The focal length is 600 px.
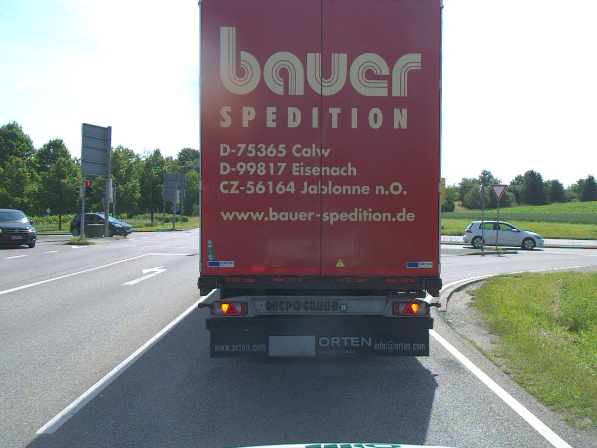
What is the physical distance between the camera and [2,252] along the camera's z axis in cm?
2468

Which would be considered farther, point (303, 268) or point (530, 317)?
point (530, 317)

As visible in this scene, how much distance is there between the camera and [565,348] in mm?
7282

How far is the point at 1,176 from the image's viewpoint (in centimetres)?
7374

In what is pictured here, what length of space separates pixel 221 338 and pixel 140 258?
15622 mm

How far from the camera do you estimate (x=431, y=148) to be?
6270 mm

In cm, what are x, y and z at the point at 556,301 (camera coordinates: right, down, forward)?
(591, 168, 1362)

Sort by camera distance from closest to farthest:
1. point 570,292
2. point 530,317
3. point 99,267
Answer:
point 530,317
point 570,292
point 99,267

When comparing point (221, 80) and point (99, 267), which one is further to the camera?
point (99, 267)

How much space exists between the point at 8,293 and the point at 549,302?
37.1 ft

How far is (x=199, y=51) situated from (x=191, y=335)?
3.52m

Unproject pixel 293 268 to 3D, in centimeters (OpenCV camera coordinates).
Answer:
(-5, 44, 628)

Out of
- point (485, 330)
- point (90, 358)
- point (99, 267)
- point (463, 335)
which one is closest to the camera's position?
point (90, 358)

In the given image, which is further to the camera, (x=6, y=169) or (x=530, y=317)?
(x=6, y=169)

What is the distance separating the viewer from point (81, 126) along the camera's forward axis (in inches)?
1362

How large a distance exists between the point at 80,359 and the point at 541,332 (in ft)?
19.9

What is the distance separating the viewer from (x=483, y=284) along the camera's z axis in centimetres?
1464

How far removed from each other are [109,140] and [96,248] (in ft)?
35.1

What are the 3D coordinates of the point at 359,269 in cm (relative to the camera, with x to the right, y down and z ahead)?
(64, 46, 631)

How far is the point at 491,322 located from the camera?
9.41 metres

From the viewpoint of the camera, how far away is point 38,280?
1432cm

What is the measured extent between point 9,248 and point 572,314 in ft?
79.6

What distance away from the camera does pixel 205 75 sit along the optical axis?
19.8ft
